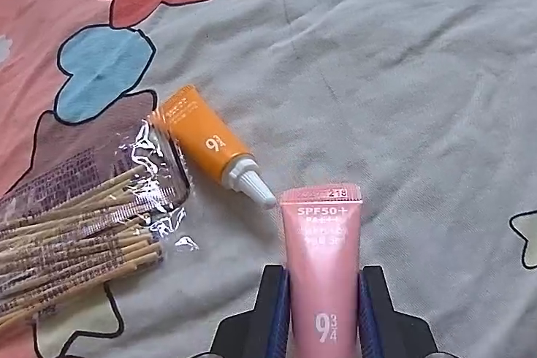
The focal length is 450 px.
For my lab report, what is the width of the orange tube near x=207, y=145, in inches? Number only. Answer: 0.7
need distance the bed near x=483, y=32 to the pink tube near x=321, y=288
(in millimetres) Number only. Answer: 137
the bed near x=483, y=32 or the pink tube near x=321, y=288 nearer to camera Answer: pink tube
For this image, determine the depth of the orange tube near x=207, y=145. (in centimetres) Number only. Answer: 16.0
